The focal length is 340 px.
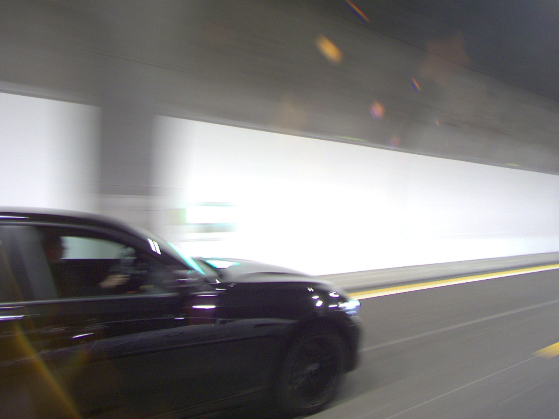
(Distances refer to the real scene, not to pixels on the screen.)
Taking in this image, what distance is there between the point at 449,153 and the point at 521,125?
3144mm

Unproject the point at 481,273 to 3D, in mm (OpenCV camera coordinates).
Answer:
(4926, 1505, 8629)

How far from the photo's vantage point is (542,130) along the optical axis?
12.3 meters

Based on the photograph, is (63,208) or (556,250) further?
(556,250)

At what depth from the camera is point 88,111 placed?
533 centimetres

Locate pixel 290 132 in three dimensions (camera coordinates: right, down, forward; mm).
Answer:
(215, -1563, 7352)

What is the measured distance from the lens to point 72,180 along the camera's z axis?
5378 millimetres

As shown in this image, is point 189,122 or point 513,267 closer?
point 189,122

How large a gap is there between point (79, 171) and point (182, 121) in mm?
1894

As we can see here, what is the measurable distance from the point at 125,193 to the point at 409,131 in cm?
722

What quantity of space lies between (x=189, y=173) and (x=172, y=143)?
624 mm

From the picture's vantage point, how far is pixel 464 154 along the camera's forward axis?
35.7 feet

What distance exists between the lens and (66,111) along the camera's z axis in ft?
17.0

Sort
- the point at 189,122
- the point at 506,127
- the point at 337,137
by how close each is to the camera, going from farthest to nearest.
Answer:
the point at 506,127
the point at 337,137
the point at 189,122

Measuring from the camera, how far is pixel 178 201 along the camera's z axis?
6346 mm

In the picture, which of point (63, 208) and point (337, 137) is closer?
point (63, 208)

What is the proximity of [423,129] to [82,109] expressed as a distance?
8.15 meters

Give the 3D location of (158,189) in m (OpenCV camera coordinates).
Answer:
(-2.20, -0.35, 6.14)

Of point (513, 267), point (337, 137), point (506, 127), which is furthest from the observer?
point (506, 127)

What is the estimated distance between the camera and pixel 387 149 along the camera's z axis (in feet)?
29.7

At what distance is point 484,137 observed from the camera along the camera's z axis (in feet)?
36.0

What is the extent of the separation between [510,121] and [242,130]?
914 centimetres

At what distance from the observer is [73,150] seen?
17.6 ft
